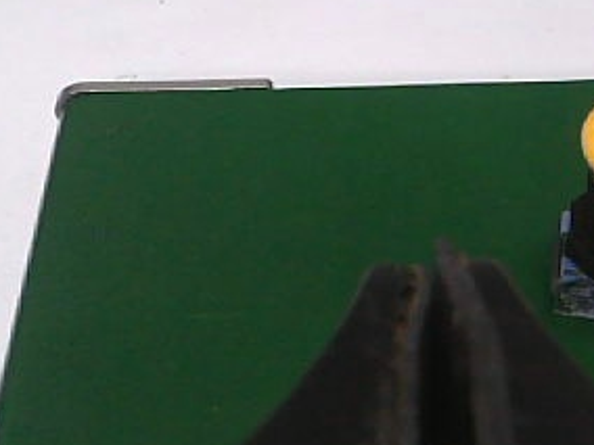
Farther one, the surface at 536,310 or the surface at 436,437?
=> surface at 536,310
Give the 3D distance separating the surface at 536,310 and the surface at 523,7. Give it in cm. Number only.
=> 24
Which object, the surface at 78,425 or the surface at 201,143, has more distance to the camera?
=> surface at 201,143
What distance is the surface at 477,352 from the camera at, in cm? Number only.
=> 10
